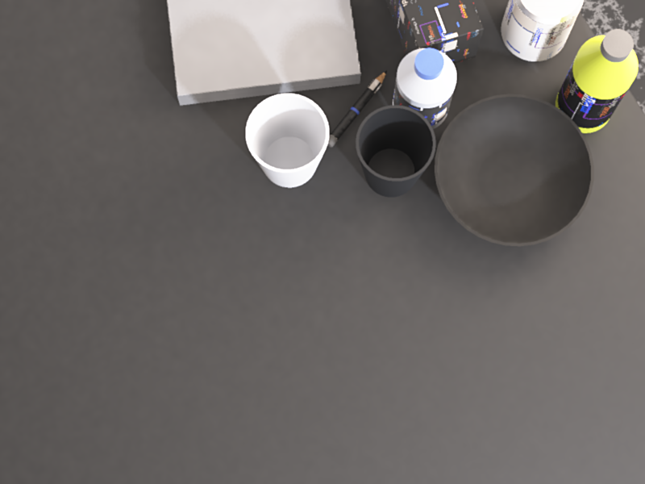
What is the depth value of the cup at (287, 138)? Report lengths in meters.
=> 1.45 meters
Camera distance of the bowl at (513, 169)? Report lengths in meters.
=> 1.44 meters
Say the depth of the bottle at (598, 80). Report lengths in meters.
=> 1.33 meters
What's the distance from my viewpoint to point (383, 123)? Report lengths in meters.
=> 1.39 meters
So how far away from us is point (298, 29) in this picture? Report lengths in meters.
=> 1.45 meters
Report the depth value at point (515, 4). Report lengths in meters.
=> 1.39 meters
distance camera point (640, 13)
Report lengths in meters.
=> 2.32 meters
